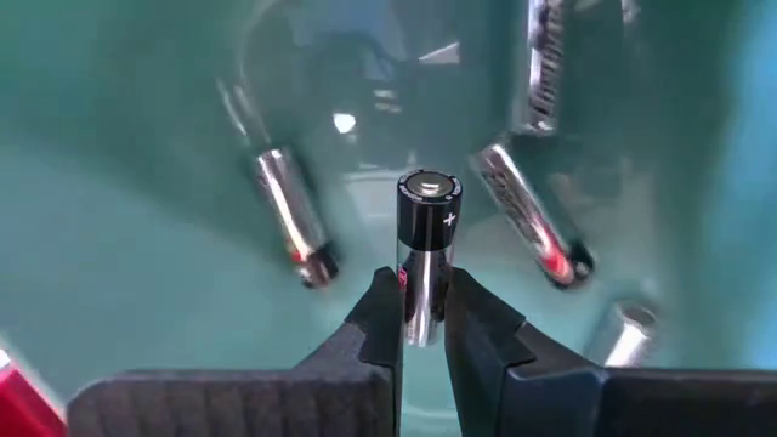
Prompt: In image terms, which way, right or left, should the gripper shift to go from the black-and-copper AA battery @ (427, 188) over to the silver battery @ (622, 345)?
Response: Right

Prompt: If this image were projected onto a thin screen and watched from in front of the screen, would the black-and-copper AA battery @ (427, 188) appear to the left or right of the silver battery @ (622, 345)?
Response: Left

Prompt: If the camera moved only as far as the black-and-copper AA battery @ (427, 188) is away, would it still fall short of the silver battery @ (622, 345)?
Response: Yes

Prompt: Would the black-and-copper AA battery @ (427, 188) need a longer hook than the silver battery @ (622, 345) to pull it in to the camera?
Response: No

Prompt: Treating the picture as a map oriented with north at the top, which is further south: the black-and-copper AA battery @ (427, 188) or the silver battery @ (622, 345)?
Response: The silver battery

